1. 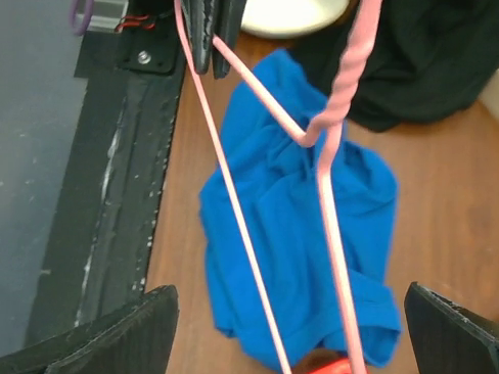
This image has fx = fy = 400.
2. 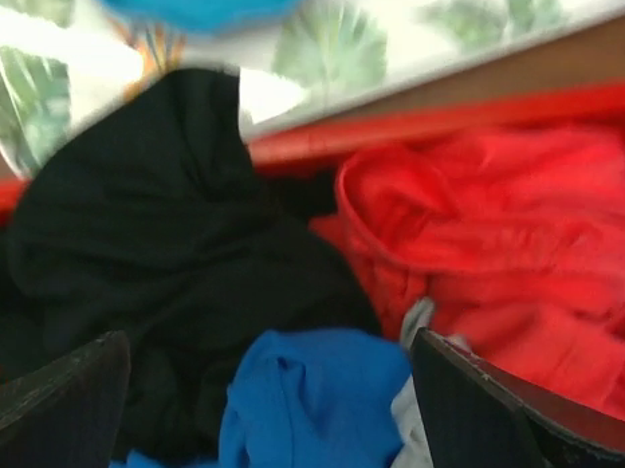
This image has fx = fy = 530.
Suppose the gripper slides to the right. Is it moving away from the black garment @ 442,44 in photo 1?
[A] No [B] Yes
A
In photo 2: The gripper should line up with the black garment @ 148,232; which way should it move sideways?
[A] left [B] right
A
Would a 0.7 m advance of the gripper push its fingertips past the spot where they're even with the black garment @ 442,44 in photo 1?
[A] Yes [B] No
A
